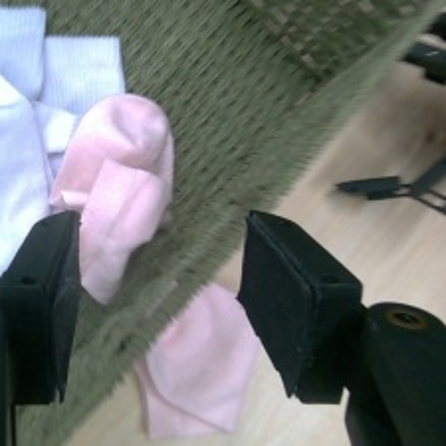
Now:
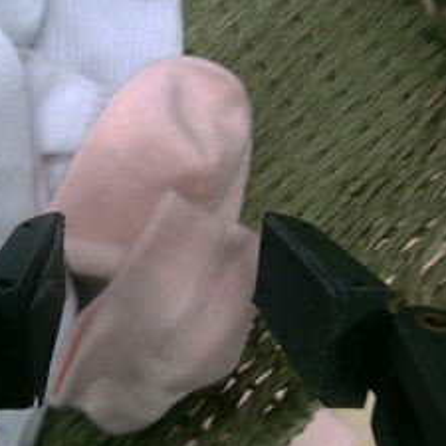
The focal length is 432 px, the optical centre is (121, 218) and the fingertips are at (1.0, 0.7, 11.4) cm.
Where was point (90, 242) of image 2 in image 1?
[74, 192]
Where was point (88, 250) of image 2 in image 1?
[75, 198]
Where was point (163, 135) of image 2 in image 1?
[111, 136]
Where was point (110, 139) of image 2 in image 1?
[82, 142]
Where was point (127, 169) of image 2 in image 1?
[94, 156]
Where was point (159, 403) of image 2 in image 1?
[117, 264]
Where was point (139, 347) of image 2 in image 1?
[100, 234]
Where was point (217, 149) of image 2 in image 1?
[142, 140]
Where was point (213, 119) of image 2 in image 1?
[141, 125]
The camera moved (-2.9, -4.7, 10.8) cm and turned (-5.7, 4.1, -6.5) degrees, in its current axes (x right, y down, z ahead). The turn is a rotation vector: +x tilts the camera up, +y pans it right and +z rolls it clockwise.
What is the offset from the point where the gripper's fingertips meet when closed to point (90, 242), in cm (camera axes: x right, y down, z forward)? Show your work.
Match in image 1: (74, 192)
Lens distortion: small
Corrected for the turn = (74, 192) rotated by (5.7, -4.1, 6.5) degrees = (48, 141)
Disparity in y = 141 - 242 = -101 px
Pixels from centre = 141 - 218 = -77 px
Depth = (focal length · move down - pixels from centre · move ahead) / disparity = (432 · (-4.7) - (-77) · 10.8) / (-101) = (-2030.4 - (-831.6)) / (-101) = -1198.8 / (-101) = 11.9 cm
Right of the camera = (x - centre x) · depth / focal length = (90 - 121) · 11.9 / 432 = -0.9 cm
Down from the camera = (y - centre y) · depth / focal length = (242 - 218) · 11.9 / 432 = 0.7 cm
Offset = (right, down, depth) - fingertips = (-0.9, 0.7, 11.9) - (1.0, 0.7, 11.4) = (-1.9, 0.0, 0.5) cm
Would the fingertips close on that exact spot? maybe
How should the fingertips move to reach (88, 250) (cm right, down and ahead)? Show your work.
Match in image 1: (75, 198)
Lens distortion: small
Corrected for the turn = (75, 198) rotated by (5.7, -4.1, 6.5) degrees = (48, 147)
Disparity in y = 147 - 250 = -103 px
Pixels from centre = 147 - 218 = -71 px
Depth = (focal length · move down - pixels from centre · move ahead) / disparity = (432 · (-4.7) - (-71) · 10.8) / (-103) = (-2030.4 - (-766.8)) / (-103) = -1263.6 / (-103) = 12.3 cm
Right of the camera = (x - centre x) · depth / focal length = (88 - 121) · 12.3 / 432 = -0.9 cm
Down from the camera = (y - centre y) · depth / focal length = (250 - 218) · 12.3 / 432 = 0.9 cm
Offset = (right, down, depth) - fingertips = (-0.9, 0.9, 12.3) - (1.0, 0.7, 11.4) = (-1.9, 0.2, 0.9) cm
Would the fingertips close on that exact spot? maybe
